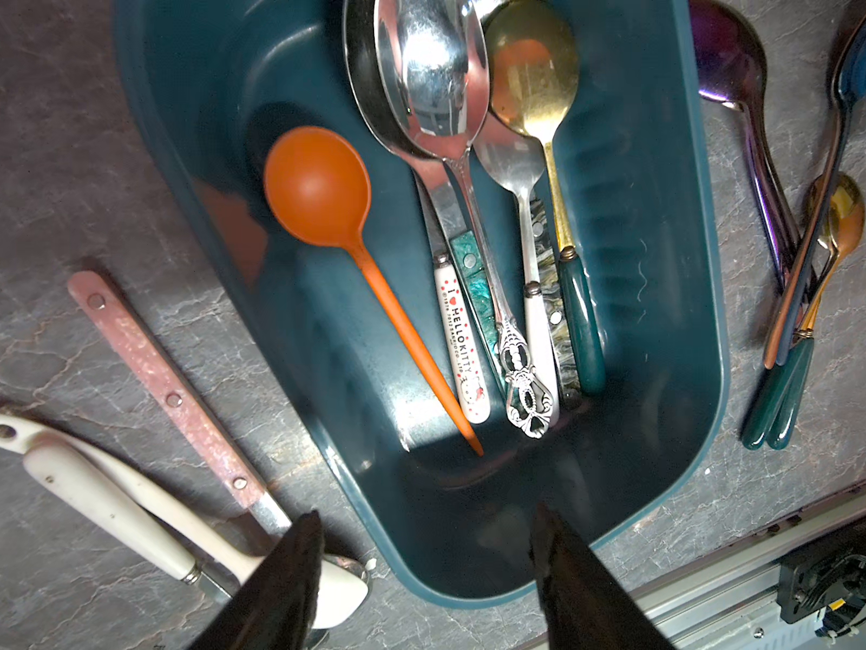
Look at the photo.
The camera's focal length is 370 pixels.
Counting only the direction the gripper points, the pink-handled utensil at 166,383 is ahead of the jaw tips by 6.4cm.
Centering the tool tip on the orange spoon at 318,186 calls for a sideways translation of 4.4cm to the left.
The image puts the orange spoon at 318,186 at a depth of 14.7cm.
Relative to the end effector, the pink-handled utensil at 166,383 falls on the left.
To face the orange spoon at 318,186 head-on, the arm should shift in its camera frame up.
